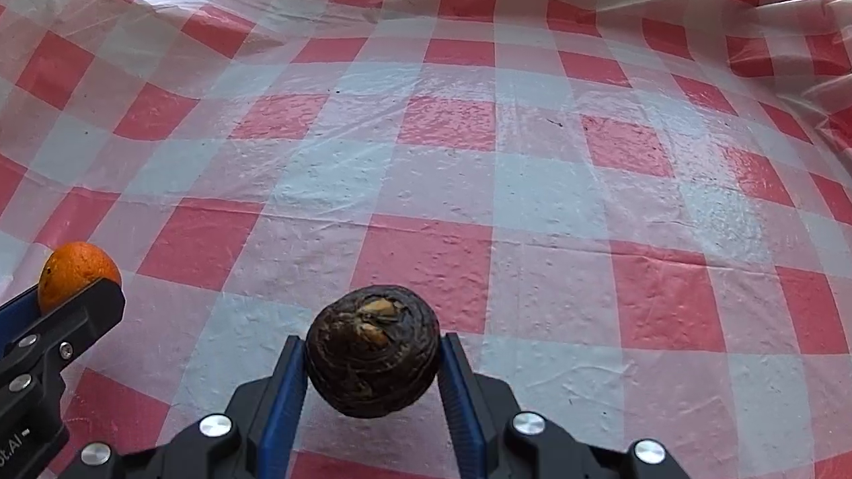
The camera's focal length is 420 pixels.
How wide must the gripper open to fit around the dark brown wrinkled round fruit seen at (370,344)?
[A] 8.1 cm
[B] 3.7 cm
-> [B]
